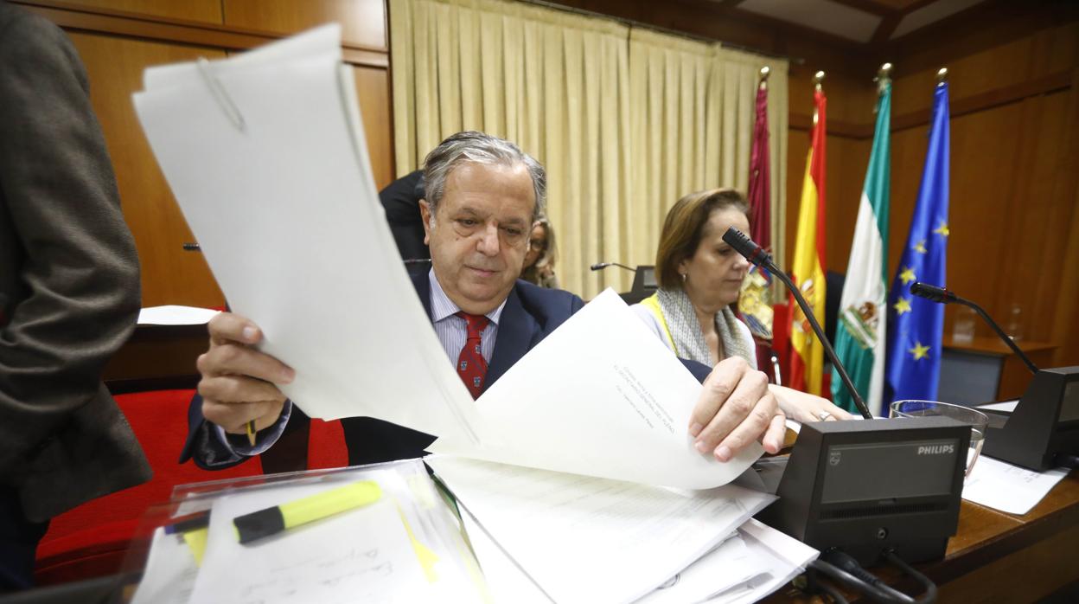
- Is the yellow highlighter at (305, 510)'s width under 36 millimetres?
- Yes.
